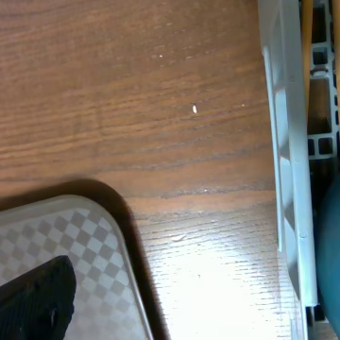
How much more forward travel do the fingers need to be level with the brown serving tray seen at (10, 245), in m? approx. 0.16 m
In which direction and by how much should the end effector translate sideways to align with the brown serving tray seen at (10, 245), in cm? 20 cm to the left
